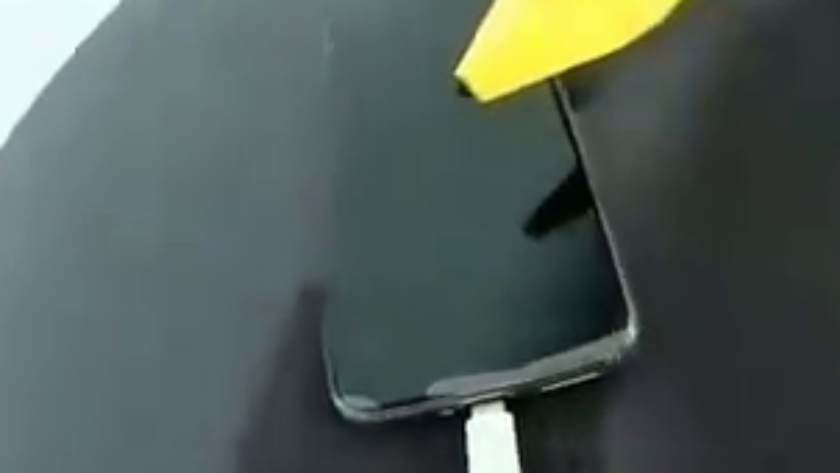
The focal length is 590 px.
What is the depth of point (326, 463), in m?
0.134
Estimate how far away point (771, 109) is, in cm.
15.2
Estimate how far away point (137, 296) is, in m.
0.183
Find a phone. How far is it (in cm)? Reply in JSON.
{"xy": [471, 274], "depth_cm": 14.1}
